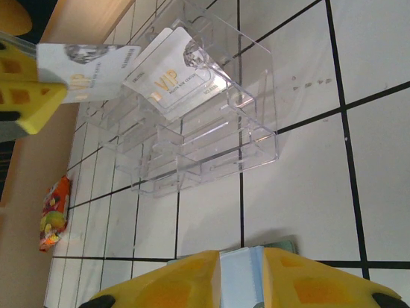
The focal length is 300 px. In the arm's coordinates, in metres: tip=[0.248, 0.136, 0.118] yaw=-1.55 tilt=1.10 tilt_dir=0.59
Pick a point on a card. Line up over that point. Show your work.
Card: pixel (88, 70)
Where the gripper would land: (382, 266)
Error right in the picture ≈ -0.100 m
Error up in the picture ≈ 0.117 m
Picture right, in the arm's axes = (cos(yaw), sin(yaw)) = (cos(-1.55), sin(-1.55)) = (0.021, -1.000)
Picture up, in the arm's axes = (-sin(yaw), cos(yaw)) = (1.000, 0.021)
Move = error right × picture right + error up × picture up = -0.100 × (0.021, -1.000) + 0.117 × (1.000, 0.021) = (0.115, 0.102) m
New position = tip + move = (0.248, 0.136) + (0.115, 0.102) = (0.363, 0.238) m
Length of the move = √(0.115² + 0.102²) = 0.154 m
Already lined up (within 0.02 m)? 0.154 ≥ 0.02, so no
